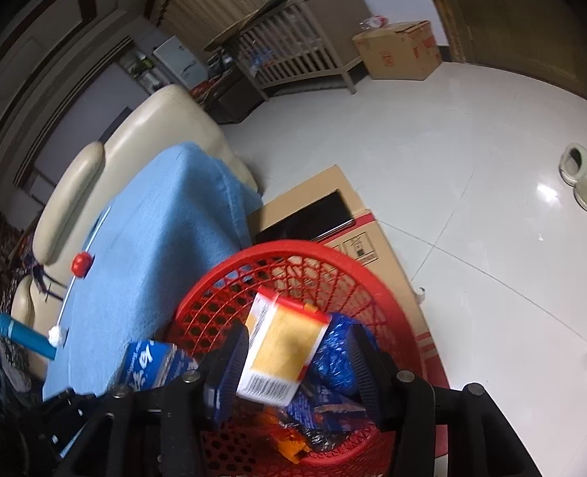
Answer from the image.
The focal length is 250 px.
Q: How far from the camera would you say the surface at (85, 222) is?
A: about 69.5 cm
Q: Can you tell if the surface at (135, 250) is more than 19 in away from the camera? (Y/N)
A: N
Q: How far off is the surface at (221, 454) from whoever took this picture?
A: about 16.9 cm
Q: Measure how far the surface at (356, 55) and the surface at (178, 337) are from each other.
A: about 191.8 cm
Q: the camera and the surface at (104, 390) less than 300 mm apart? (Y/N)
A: Y
